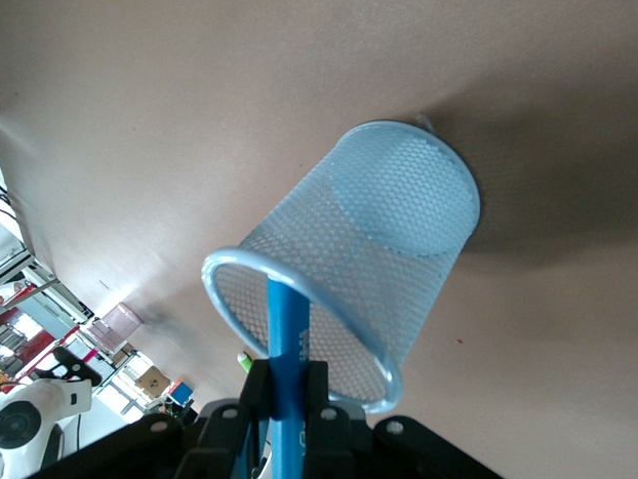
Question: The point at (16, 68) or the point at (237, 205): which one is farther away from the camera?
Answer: The point at (16, 68).

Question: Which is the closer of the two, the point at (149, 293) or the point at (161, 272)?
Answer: The point at (161, 272).

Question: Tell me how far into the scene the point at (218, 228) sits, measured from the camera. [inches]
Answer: About 14.1 inches.

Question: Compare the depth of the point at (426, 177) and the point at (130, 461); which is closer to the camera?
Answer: The point at (130, 461).

